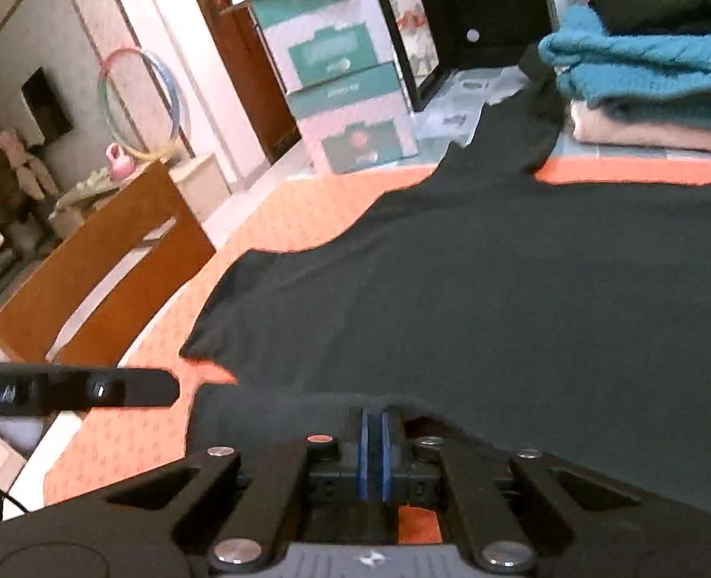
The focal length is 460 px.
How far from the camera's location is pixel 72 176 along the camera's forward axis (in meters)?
3.577

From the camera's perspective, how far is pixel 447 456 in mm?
88

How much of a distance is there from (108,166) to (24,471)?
2527mm

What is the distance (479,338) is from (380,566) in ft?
1.035

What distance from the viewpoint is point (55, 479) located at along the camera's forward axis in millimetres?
384

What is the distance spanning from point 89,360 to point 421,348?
55.2 centimetres

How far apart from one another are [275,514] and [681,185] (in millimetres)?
519

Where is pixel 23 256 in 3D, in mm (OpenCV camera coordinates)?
(-3447, -372, 3822)

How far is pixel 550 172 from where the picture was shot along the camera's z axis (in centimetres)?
51.4

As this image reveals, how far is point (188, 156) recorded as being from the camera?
2926mm

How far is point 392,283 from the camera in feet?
1.443

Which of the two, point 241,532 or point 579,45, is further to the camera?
point 579,45

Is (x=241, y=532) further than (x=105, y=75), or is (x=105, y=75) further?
(x=105, y=75)

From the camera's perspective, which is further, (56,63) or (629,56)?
(56,63)

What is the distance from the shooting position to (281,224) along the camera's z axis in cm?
62.4

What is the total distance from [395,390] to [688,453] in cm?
21.8

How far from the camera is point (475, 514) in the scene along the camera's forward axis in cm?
6.2

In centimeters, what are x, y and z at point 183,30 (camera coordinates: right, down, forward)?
(-109.4, -163.0, 240.1)

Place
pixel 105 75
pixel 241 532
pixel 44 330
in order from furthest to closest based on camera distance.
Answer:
pixel 105 75 → pixel 44 330 → pixel 241 532

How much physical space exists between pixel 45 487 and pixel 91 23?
3299 millimetres

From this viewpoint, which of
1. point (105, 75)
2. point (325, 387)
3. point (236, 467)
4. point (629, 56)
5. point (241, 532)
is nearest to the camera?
point (241, 532)

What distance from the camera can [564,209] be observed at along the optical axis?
1.436ft

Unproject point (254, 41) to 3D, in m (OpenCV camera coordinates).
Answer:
(-0.782, -1.887, 3.066)
